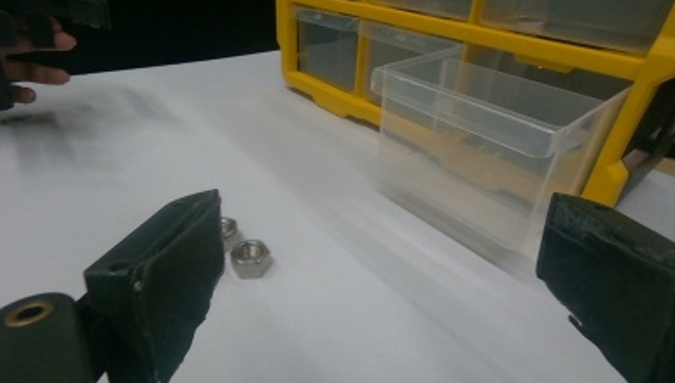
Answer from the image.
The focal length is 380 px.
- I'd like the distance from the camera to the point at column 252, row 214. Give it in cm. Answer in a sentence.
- The point at column 252, row 214 has a depth from the camera of 27.3 centimetres.
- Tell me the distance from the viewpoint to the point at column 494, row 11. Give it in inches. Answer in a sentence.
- The point at column 494, row 11 has a depth from the camera of 10.9 inches.
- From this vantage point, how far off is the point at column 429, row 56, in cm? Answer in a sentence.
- The camera sees the point at column 429, row 56 at a depth of 26.6 centimetres.
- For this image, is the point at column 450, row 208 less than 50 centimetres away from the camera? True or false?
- true
